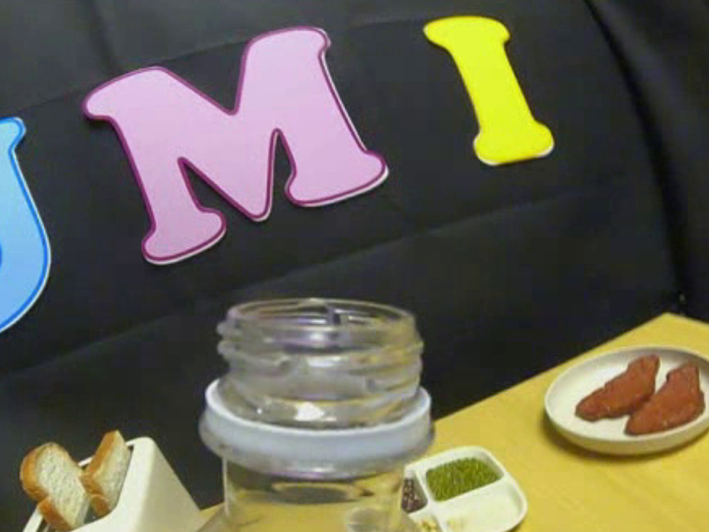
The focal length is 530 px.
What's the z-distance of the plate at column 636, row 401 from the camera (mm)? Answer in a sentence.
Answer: The plate at column 636, row 401 sits 514 mm from the camera.
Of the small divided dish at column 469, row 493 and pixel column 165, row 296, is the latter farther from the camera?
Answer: Yep
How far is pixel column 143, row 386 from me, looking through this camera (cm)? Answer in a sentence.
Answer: The distance between the lens and pixel column 143, row 386 is 64.3 cm.
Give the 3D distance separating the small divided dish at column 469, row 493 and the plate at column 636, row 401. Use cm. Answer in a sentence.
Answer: A straight line from the small divided dish at column 469, row 493 to the plate at column 636, row 401 would be 23.0 cm long.
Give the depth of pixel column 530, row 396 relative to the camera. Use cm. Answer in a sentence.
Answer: From the lens, pixel column 530, row 396 is about 65.6 cm away.
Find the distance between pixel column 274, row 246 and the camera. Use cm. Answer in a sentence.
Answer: Measured from the camera, pixel column 274, row 246 is 70.9 cm away.
